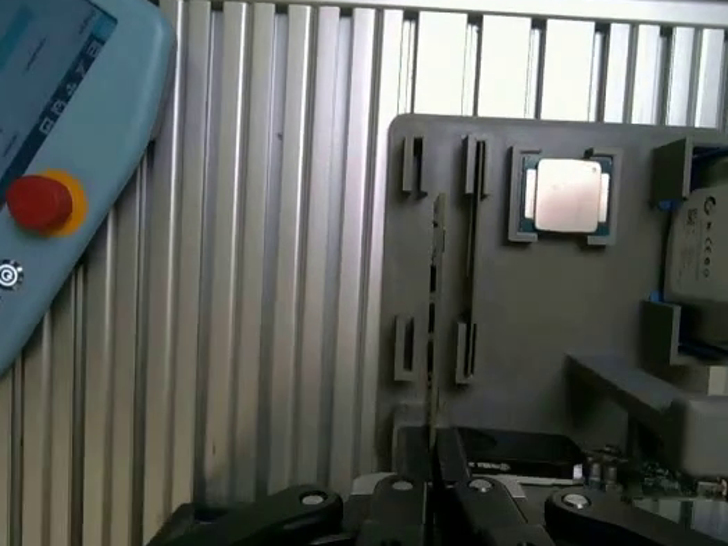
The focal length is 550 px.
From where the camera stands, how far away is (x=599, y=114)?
0.34 meters

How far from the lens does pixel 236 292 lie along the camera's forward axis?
350mm

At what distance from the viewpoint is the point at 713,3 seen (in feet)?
1.09

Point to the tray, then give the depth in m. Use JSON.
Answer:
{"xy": [566, 320], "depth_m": 0.335}

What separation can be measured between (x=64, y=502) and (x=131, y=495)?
0.04 meters

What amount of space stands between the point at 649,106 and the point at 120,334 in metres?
0.36

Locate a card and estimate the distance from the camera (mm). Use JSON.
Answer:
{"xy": [646, 478], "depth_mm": 273}

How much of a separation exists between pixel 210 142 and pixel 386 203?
0.12 meters

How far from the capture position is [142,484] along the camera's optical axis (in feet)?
1.17

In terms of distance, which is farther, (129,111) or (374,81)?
(374,81)

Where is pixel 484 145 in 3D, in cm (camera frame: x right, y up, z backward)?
(6.8, 7.2, -31.0)

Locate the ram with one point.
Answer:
(435, 293)

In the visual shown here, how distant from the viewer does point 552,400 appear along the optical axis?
33.7 centimetres

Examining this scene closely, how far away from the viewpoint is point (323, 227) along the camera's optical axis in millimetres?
345

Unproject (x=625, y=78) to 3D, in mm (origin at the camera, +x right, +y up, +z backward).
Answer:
(164, 122, -337)

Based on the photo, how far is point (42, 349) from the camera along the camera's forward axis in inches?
13.94

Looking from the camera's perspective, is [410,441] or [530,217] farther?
[530,217]

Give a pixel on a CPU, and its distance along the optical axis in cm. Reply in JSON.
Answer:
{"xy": [568, 195], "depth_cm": 31.8}

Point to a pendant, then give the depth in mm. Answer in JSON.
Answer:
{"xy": [21, 154], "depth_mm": 316}

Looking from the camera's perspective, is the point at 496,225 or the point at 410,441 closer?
the point at 410,441

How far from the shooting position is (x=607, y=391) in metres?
0.27

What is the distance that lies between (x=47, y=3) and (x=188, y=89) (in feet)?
0.27
